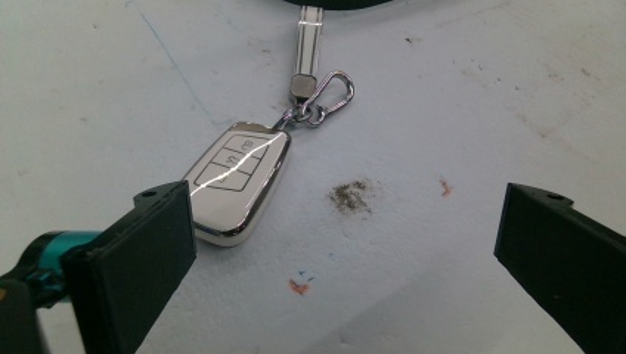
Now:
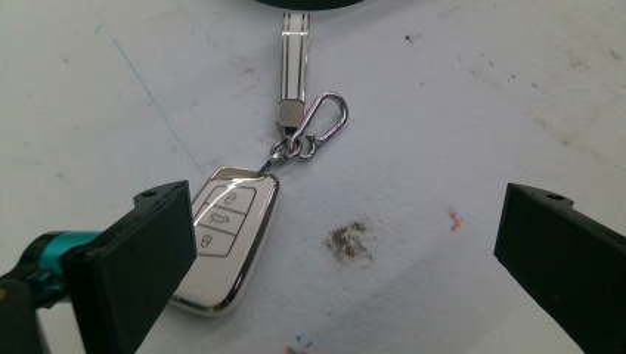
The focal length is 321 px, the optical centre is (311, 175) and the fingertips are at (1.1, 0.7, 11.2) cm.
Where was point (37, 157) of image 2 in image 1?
[63, 101]
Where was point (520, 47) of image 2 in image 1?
[505, 58]
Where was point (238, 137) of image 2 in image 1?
[253, 103]
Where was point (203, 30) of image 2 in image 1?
[225, 14]
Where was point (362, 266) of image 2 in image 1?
[362, 217]
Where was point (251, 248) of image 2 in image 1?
[263, 189]
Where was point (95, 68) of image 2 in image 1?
[122, 35]
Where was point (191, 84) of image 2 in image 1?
[211, 57]
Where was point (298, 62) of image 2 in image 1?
[312, 46]
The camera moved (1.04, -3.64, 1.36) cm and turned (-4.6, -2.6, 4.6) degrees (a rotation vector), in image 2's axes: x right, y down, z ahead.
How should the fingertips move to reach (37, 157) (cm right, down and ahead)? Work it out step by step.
In image 1: (63, 101)
Lens distortion: small
Without the rotation = (63, 101) rotated by (4.6, 2.6, -4.6) degrees = (75, 96)
Disparity in y = 96 - 157 = -61 px
Pixels from centre = 96 - 175 = -79 px
Depth = (focal length × move down - pixels from centre × move ahead) / disparity = (321 × (-3.64) - (-79) × 1.36) / (-61) = (-1168.44 - (-107.44)) / (-61) = -1061 / (-61) = 17.4 cm
Right of the camera = (x - centre x) × depth / focal length = (37 - 311) × 17.4 / 321 = -14.9 cm
Down from the camera = (y - centre y) × depth / focal length = (157 - 175) × 17.4 / 321 = -1.0 cm
From the fingertips = (right, down, depth) - fingertips = (-14.9, -1.0, 17.4) - (1.1, 0.7, 11.2) = (-16.0, -1.7, 6.2) cm
Between the fingers? no
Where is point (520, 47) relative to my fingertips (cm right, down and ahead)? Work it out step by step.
In image 1: (505, 58)
Lens distortion: small
Without the rotation = (505, 58) rotated by (4.6, 2.6, -4.6) degrees = (521, 7)
Disparity in y = 7 - 47 = -40 px
Pixels from centre = 7 - 175 = -168 px
Depth = (focal length × move down - pixels from centre × move ahead) / disparity = (321 × (-3.64) - (-168) × 1.36) / (-40) = (-1168.44 - (-228.48)) / (-40) = -939.96 / (-40) = 23.5 cm
Right of the camera ≈ 15.4 cm
Down from the camera ≈ -9.5 cm
From the fingertips = (right, down, depth) - fingertips = (15.4, -9.5, 23.5) - (1.1, 0.7, 11.2) = (14.3, -10.2, 12.3) cm
Between the fingers? no
